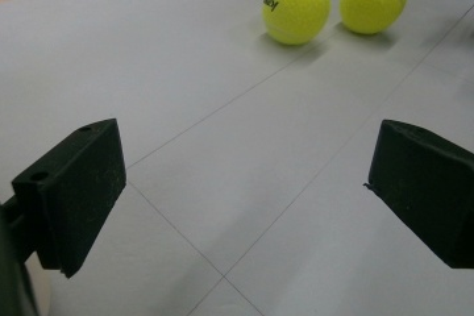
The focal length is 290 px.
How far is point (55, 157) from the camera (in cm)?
7.1
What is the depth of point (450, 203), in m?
0.07
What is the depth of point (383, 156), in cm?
9.0
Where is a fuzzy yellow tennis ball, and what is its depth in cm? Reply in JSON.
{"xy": [295, 17], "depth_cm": 26.2}
